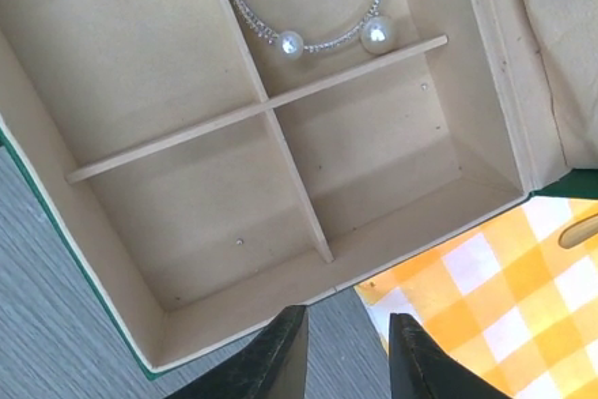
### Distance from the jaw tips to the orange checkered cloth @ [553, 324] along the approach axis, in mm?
87

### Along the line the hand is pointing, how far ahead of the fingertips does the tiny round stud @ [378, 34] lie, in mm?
139

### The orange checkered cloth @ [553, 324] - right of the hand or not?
Yes.

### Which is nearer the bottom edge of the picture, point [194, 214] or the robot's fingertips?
The robot's fingertips.

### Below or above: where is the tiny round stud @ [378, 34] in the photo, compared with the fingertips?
Above.

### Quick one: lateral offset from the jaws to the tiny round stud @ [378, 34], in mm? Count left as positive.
-12

